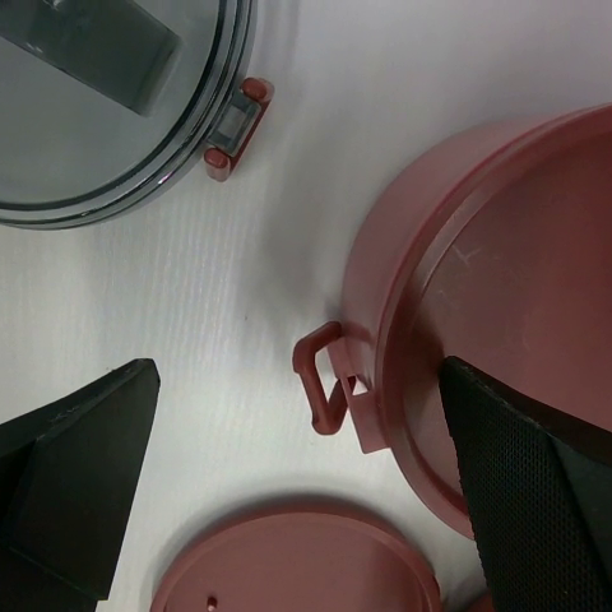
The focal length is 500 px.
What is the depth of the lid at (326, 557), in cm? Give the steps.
Actual size ~ 11.5 cm
Endpoints: (179, 557), (421, 557)
Size in the image = 421 - 179 = 242 px
Distance from the camera = focal length * actual size / size in the image = 500 * 11.5 / 242 = 23.8 cm
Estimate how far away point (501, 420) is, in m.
0.104
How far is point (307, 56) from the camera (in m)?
0.179
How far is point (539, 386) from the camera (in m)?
0.153
